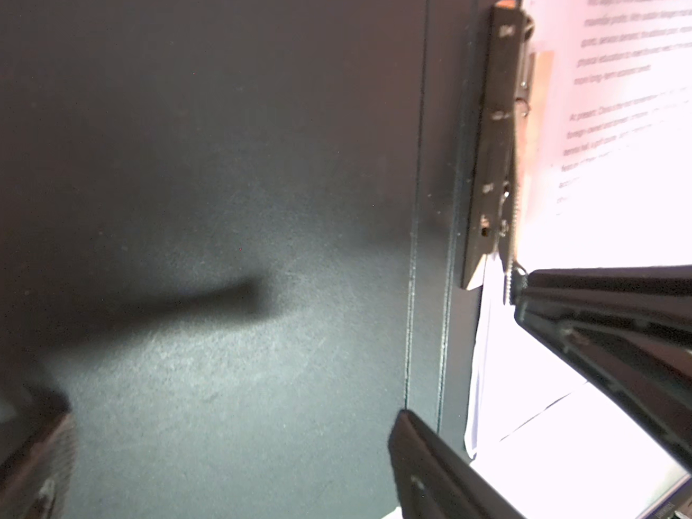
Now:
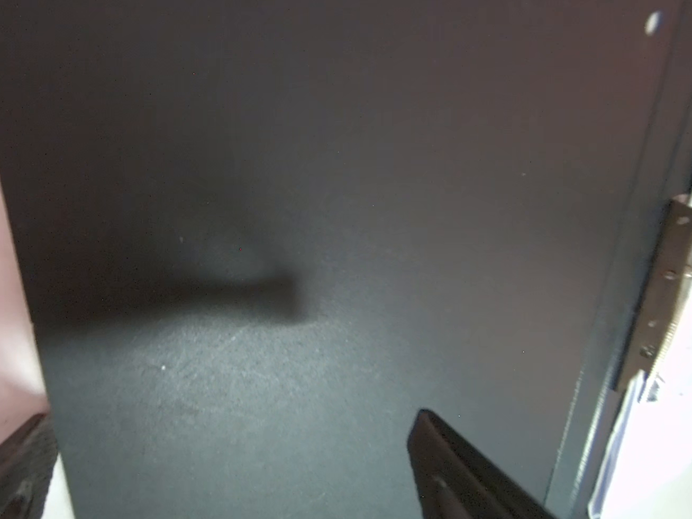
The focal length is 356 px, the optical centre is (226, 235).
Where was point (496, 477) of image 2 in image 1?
on the gripper
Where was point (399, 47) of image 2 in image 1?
out of view
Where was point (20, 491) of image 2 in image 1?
on the gripper
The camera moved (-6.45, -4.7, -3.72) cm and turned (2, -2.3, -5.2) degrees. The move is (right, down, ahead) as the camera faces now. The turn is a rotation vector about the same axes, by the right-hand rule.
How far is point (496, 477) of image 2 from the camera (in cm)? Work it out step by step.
Same point in image 1: it moves with the camera, so can't triangulate
Depth by eye ~ 7.0 cm
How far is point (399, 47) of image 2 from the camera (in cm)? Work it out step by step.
Same point in image 1: out of view, so can't triangulate
Depth by eye ~ 9.7 cm
